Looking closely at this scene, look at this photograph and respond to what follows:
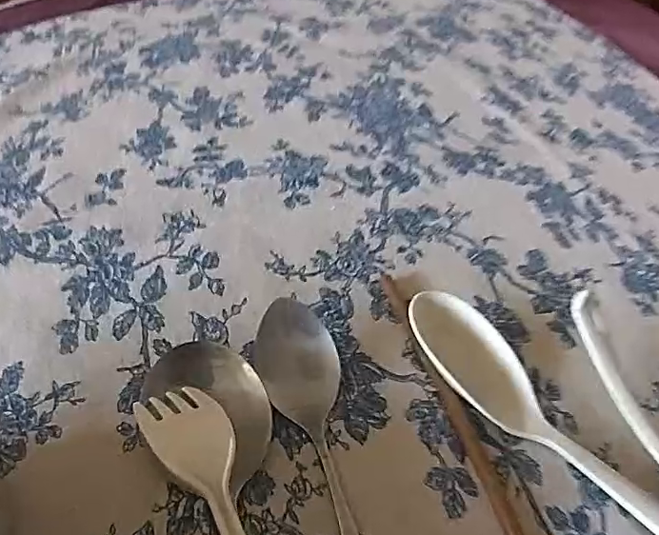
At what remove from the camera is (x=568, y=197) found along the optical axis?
308 mm

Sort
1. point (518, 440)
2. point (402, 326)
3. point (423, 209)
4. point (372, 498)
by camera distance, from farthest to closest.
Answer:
point (423, 209) > point (402, 326) > point (518, 440) > point (372, 498)

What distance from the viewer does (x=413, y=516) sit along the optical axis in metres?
0.17

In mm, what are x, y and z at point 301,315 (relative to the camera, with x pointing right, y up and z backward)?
(-10, -17, -205)

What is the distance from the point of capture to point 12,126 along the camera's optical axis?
334 millimetres

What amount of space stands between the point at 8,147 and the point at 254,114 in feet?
0.49

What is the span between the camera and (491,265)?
26.0cm

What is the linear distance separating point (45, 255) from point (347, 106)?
200mm

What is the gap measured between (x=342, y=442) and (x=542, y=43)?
454mm

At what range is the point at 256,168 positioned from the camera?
296 millimetres

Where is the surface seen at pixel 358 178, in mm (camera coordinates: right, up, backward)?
(15, 45, -295)

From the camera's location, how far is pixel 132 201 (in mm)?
272

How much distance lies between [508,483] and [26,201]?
0.26 metres

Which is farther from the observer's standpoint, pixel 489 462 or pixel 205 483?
pixel 489 462

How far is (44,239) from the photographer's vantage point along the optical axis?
24.9cm

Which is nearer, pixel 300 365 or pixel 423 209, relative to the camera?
pixel 300 365

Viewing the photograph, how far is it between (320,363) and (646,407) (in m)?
0.14

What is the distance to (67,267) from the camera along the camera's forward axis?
0.24 m

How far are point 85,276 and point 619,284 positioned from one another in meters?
0.25

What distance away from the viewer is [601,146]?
1.182 feet

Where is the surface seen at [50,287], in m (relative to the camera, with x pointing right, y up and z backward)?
(-0.118, -0.005, -0.231)

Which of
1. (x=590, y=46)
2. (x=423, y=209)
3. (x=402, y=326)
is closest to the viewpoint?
(x=402, y=326)

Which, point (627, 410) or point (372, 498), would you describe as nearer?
point (372, 498)
